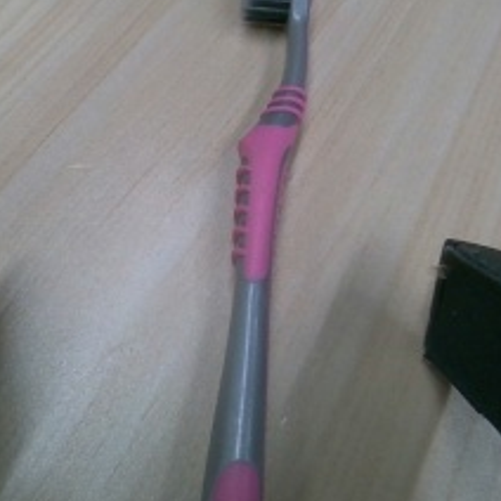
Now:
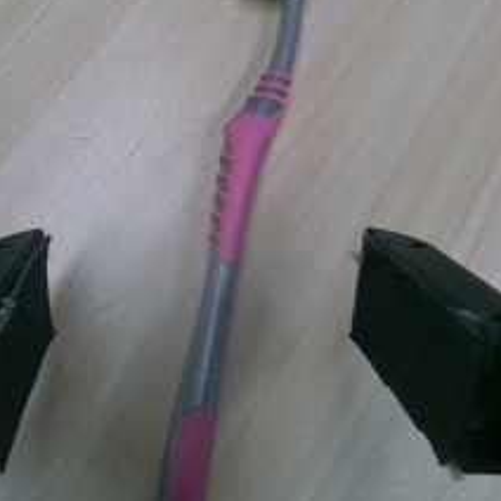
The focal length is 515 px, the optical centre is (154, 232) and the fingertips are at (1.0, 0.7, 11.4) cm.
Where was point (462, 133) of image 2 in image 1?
out of view
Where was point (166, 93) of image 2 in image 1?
[173, 122]
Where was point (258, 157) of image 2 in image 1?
[280, 169]
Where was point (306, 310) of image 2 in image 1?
[359, 342]
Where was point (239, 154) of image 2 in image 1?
[258, 165]
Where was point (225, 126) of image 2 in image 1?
[240, 143]
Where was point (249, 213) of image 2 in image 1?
[276, 229]
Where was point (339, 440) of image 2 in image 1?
out of view
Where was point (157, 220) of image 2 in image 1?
[170, 250]
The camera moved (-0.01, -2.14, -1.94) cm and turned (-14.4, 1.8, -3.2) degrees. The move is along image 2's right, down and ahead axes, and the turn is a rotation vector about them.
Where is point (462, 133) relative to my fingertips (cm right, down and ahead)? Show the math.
Same point in image 1: out of view, so can't triangulate
Depth by eye: about 14.0 cm
Right of the camera = (x - centre x) * depth / focal length = (462 - 154) * 14.0 / 515 = 8.4 cm
Down from the camera = (y - centre y) * depth / focal length = (133 - 232) * 14.0 / 515 = -2.7 cm
Offset = (right, down, depth) - fingertips = (8.4, -2.7, 14.0) - (1.0, 0.7, 11.4) = (7.4, -3.4, 2.6) cm
Between the fingers? no
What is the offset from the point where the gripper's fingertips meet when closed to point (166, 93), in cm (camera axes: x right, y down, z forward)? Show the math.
Same point in image 1: (173, 122)
Lens distortion: small
Corrected for the turn = (173, 122) rotated by (14.4, -1.8, 3.2) degrees = (168, -23)
Parallax in y = -23 - 93 = -116 px
Pixels from centre = -23 - 232 = -255 px
Depth = (focal length * move down - pixels from centre * move ahead) / parallax = (515 * (-2.14) - (-255) * (-1.94)) / (-116) = (-1102.1 - 494.7) / (-116) = -1596.8 / (-116) = 13.8 cm
Right of the camera = (x - centre x) * depth / focal length = (166 - 154) * 13.8 / 515 = 0.3 cm
Down from the camera = (y - centre y) * depth / focal length = (93 - 232) * 13.8 / 515 = -3.7 cm
Offset = (right, down, depth) - fingertips = (0.3, -3.7, 13.8) - (1.0, 0.7, 11.4) = (-0.7, -4.4, 2.4) cm
Between the fingers? no
